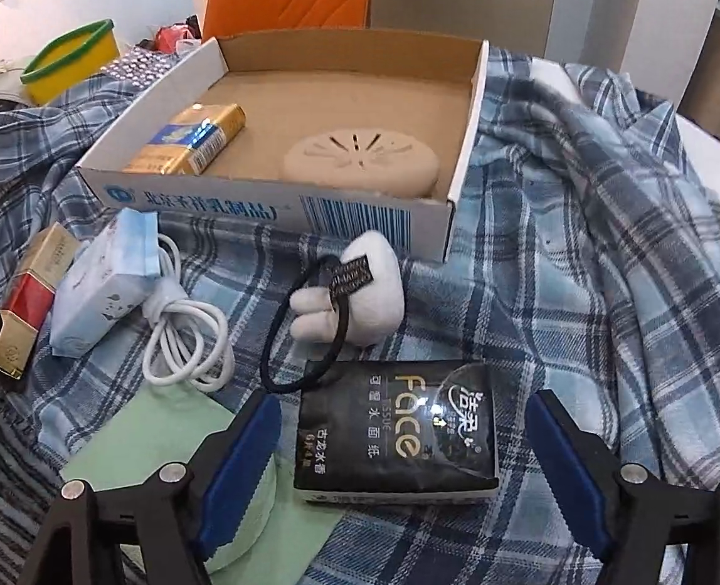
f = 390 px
the depth at the black tissue pack at (404, 433)?
1) 17.0 centimeters
2) 10.9 centimeters
2
Tell me the distance from the viewpoint to the spot at pixel (91, 140).
1) 13.7 centimeters
2) 3.8 centimeters
3) 26.0 centimeters
4) 7.2 centimeters
3
Between the spot at pixel (296, 353) and the black tissue pack at (404, 433), how far is it?
1) 61.6 centimeters
2) 28.9 centimeters
3) 6.3 centimeters
4) 13.5 centimeters
3
